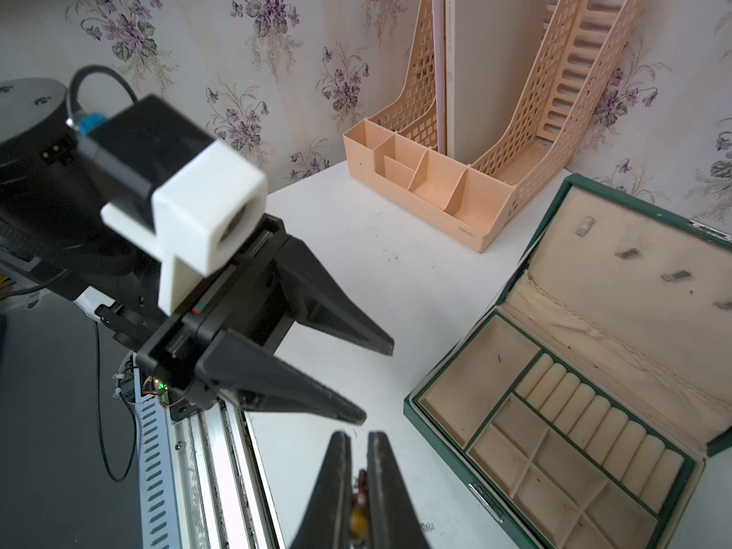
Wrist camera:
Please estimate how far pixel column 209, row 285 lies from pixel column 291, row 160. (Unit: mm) 604
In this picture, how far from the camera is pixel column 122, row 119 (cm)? 8.8
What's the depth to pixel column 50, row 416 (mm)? 425
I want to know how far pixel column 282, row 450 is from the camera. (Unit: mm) 386
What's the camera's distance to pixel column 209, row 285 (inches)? 6.2
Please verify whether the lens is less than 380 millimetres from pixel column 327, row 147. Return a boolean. false
